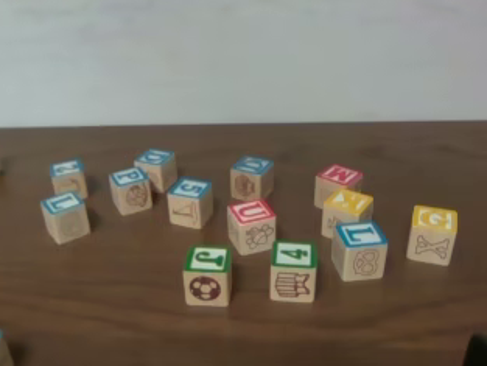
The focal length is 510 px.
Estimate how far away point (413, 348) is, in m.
0.307
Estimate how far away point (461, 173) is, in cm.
48.4
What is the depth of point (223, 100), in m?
0.615
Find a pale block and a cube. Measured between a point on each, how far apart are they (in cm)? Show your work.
Pale block: at (436, 221), depth ≈ 36.5 cm
Cube: at (207, 274), depth ≈ 33.7 cm
Offset in the image plane ≈ 17.0 cm
Depth offset = 36.5 - 33.7 = 2.8 cm
Straight-line distance = √(offset in the image plane² + depth offset²) = √(17.0² + 2.8²) = 17.2 cm
